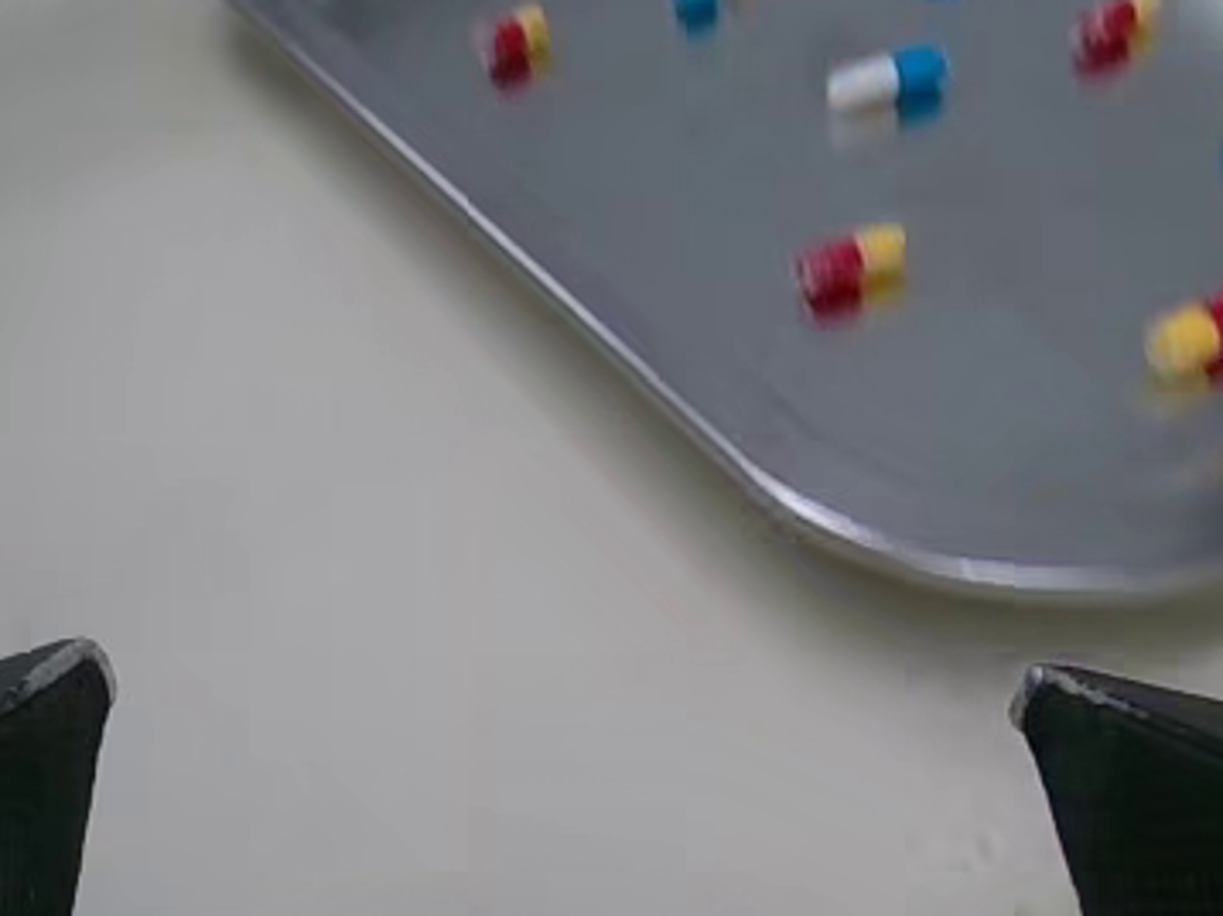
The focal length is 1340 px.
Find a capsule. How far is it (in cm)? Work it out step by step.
Position in the image: (866, 258)
Edges: (799, 289), (902, 250)
Size in pixels = √((902 − 799)² + (289 − 250)²) = 110 px
Real size ≈ 1.9 cm
Depth = focal length × real size / size in pixels = 1340 × 1.9 / 110 = 23.1 cm
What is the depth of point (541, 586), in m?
0.20
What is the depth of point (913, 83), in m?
0.26
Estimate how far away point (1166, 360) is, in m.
0.20
